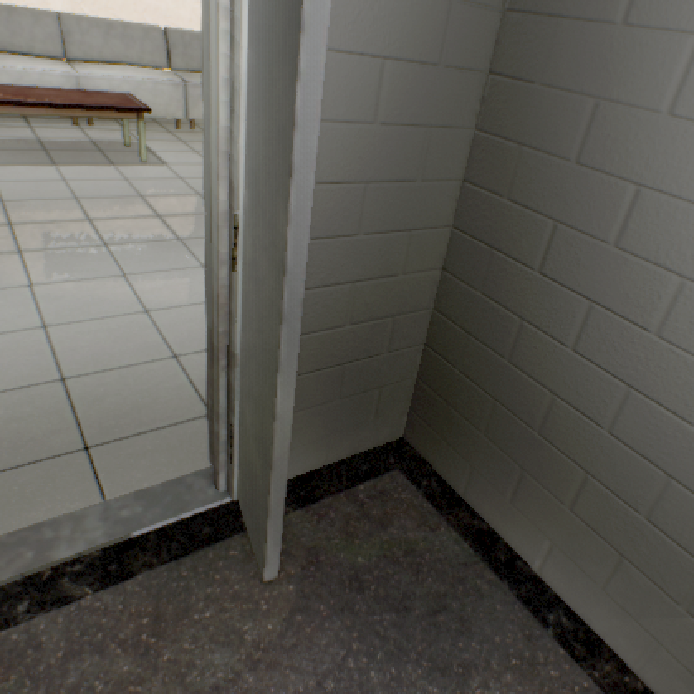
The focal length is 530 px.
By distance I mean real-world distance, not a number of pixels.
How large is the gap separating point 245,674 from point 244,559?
14.7 inches

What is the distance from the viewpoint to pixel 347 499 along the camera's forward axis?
2.07 metres

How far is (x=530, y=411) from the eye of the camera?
1.75 meters

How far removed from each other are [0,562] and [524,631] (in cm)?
166

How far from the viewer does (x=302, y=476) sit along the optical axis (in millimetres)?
2149

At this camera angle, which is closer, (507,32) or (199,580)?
(507,32)

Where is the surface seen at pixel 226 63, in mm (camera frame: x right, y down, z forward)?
(-285, -675, 1286)

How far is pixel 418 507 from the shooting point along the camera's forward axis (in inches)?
81.6

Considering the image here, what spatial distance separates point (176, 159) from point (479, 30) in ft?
16.3

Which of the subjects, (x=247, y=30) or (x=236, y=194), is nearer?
(x=247, y=30)

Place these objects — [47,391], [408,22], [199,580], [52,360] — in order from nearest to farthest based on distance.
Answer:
1. [408,22]
2. [199,580]
3. [47,391]
4. [52,360]

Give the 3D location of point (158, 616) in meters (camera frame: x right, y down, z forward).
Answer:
(-0.56, 0.80, 1.61)

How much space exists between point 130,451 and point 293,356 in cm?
120

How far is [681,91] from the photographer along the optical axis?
3.89 feet

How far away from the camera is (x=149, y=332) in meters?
2.91

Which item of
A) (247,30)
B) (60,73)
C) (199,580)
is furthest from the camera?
(60,73)

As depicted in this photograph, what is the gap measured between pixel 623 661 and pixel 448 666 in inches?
22.8

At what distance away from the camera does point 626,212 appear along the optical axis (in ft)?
4.42

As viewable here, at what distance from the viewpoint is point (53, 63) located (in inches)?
246

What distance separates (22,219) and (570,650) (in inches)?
167

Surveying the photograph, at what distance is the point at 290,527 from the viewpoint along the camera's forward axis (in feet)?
6.34

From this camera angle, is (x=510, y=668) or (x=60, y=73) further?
(x=60, y=73)

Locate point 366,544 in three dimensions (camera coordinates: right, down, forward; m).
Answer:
(0.08, 0.71, 1.90)
